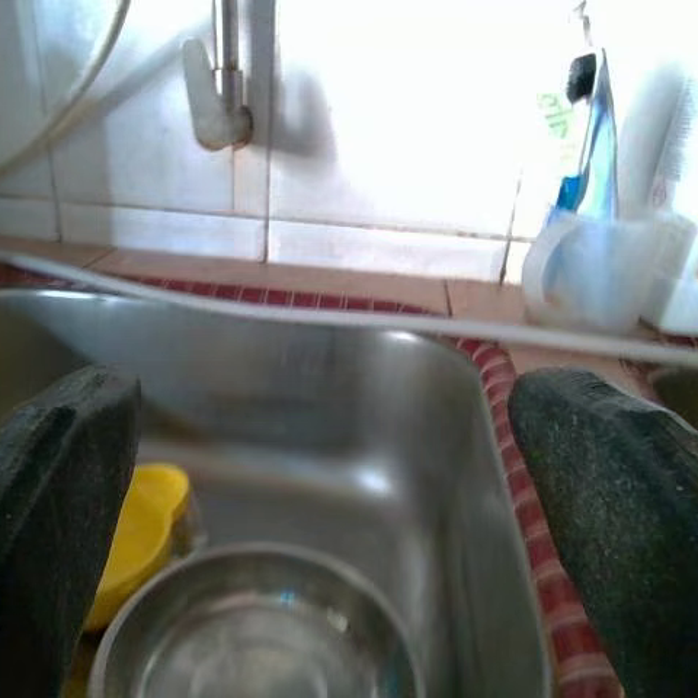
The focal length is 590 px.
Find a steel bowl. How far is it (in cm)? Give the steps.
Pixel: (250, 634)
Endpoints: (115, 620), (397, 620)
Size in the image = 397 - 115 = 282 px
True size ≈ 15.4 cm
Depth = focal length · true size / size in the image = 590 · 15.4 / 282 = 32.2 cm
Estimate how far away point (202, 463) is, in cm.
45.2
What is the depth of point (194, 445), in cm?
45.6
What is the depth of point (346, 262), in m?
0.471
